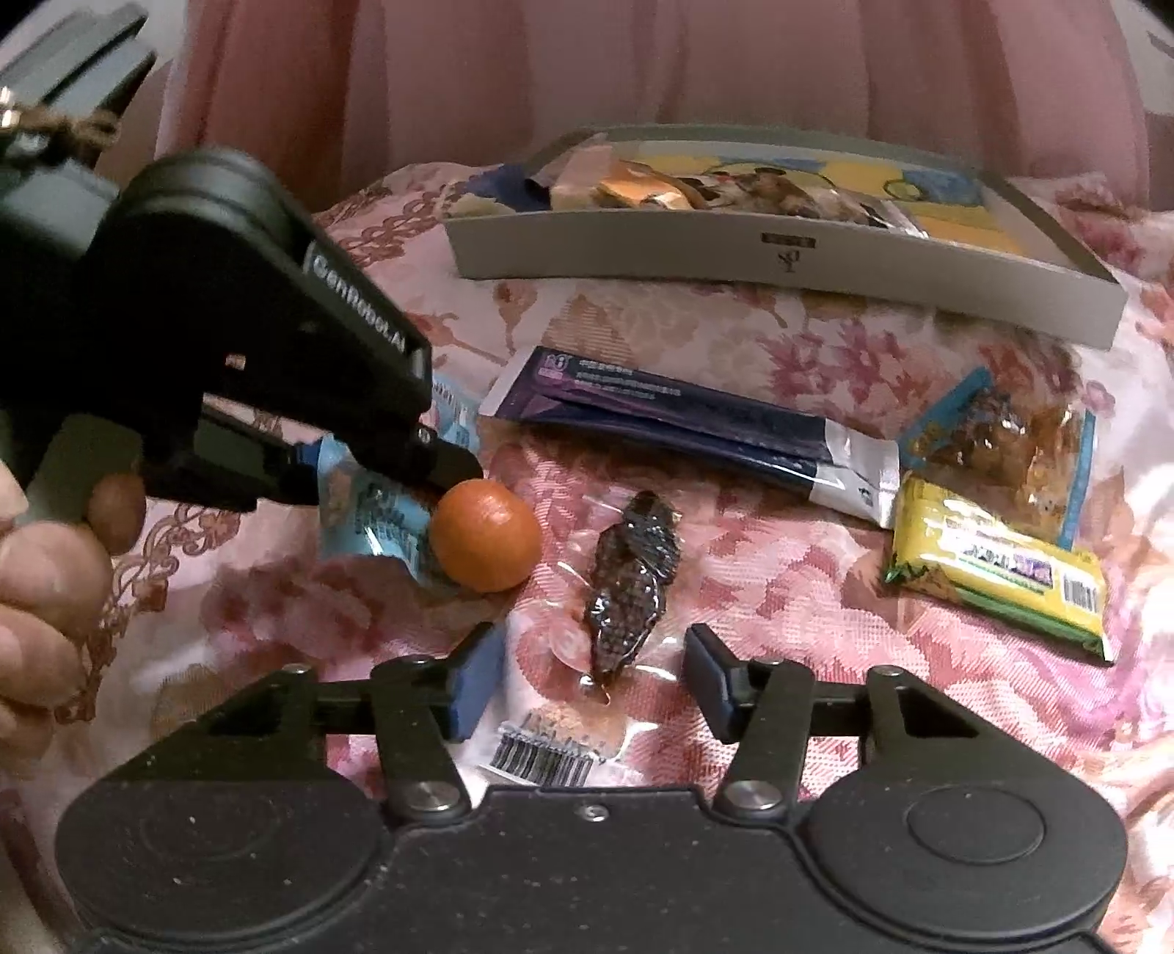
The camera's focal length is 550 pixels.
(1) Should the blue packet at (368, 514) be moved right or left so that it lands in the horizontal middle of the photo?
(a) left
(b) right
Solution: (b)
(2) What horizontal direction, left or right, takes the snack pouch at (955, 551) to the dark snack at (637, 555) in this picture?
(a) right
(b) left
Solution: (b)
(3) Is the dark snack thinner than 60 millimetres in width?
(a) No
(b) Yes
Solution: (b)
